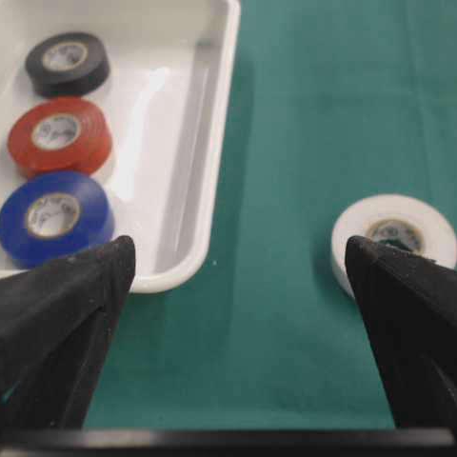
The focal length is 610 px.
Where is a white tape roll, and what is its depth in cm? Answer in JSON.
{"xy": [400, 221], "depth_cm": 37.9}
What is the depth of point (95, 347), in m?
0.140
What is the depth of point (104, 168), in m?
0.447
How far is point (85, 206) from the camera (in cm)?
39.7
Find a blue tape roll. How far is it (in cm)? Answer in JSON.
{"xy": [57, 214], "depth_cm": 41.5}
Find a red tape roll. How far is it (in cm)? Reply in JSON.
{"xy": [60, 135], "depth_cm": 46.0}
